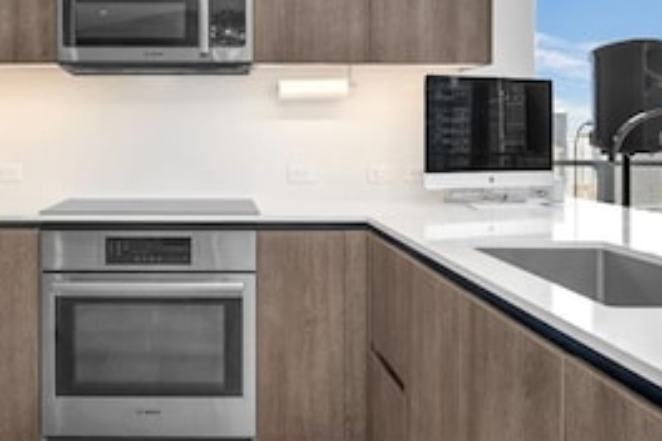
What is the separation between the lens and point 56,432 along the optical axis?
120 inches

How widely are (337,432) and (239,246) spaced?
75 centimetres

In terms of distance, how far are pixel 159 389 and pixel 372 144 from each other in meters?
1.39

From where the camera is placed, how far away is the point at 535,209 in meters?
3.20

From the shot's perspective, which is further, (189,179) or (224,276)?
(189,179)

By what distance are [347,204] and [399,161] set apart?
0.34m

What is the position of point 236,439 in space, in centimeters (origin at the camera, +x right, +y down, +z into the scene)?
(-35, 78, 315)

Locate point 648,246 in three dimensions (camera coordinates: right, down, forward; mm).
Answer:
(725, 53, 2146)

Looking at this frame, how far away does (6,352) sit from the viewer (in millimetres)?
3004

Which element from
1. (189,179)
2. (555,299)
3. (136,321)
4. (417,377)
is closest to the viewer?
(555,299)

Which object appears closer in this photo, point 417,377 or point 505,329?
point 505,329

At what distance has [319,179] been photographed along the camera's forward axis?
3726 millimetres

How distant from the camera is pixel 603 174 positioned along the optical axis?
480cm

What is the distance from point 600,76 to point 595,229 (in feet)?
4.27

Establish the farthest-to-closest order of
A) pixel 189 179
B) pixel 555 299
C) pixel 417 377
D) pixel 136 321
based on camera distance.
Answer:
1. pixel 189 179
2. pixel 136 321
3. pixel 417 377
4. pixel 555 299

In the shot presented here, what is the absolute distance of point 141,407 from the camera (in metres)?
3.08

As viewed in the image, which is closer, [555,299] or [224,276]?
[555,299]

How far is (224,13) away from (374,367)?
141 centimetres

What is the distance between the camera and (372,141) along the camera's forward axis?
3741 mm

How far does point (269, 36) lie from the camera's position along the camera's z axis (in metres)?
3.33

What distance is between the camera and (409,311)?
95.0 inches

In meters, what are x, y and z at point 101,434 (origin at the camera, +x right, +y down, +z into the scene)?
(-0.83, 0.77, 3.07)

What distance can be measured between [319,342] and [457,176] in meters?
0.78
